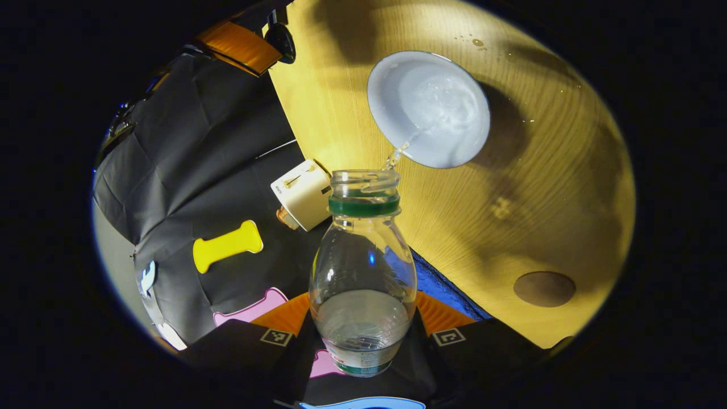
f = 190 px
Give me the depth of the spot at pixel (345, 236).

roughly 3.5 inches

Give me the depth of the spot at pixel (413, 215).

roughly 11.6 inches

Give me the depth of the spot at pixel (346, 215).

roughly 3.4 inches

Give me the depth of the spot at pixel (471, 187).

roughly 6.3 inches

